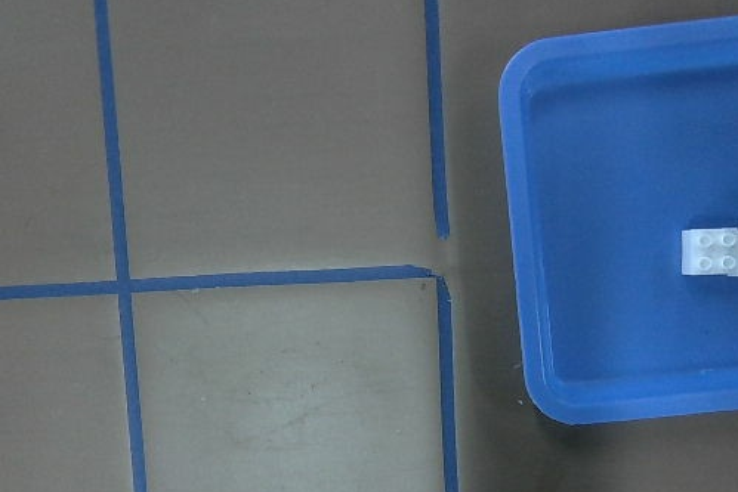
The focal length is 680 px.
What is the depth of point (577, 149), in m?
0.499
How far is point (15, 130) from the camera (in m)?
0.515
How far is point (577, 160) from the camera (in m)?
0.499
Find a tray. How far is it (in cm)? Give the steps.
Position in the image: (667, 407)
Endpoints: (683, 22), (720, 412)
Apparent size = sqrt((720 - 683)^2 + (412 - 22)^2) = 392 px
Actual size: about 27.0 cm
Distance from the camera = focal length * actual size / apparent size = 680 * 27.0 / 392 = 46.8 cm
